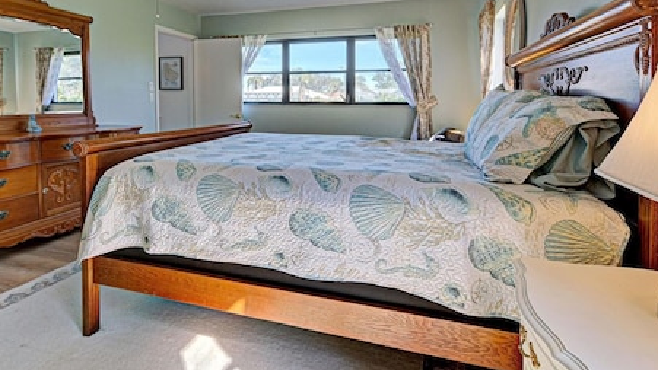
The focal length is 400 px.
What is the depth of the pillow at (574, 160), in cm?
140.1
